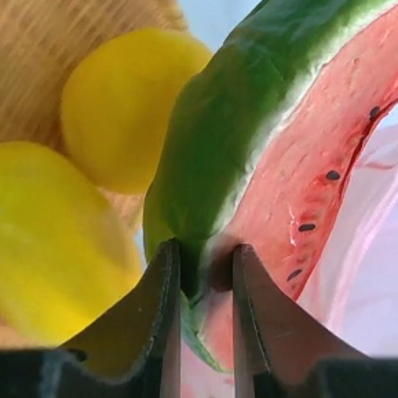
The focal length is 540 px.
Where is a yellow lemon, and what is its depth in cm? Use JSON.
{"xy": [127, 104], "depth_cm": 20.5}
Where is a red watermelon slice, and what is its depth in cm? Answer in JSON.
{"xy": [317, 117], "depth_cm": 13.6}
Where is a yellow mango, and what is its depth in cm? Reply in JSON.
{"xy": [28, 234], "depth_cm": 18.5}
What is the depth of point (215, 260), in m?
0.132
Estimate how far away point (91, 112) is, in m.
0.207
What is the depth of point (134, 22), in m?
0.255
